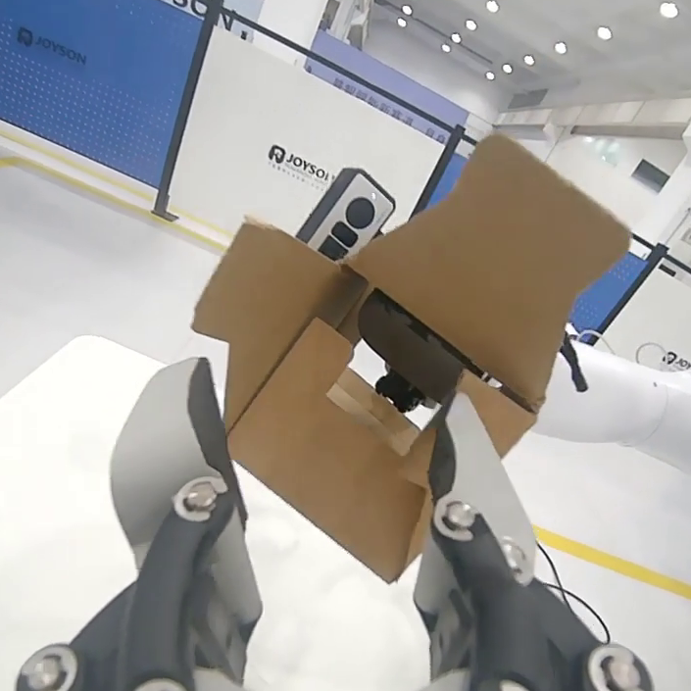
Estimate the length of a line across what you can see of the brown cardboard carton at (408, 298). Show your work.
Actual span ≈ 12.6 cm
Opposite edges: (262, 482), (525, 151)
Span in the image = √((525 - 262)² + (482 - 151)²) = 423 px
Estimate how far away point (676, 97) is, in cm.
475.0
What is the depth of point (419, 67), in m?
5.870
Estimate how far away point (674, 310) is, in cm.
305.3
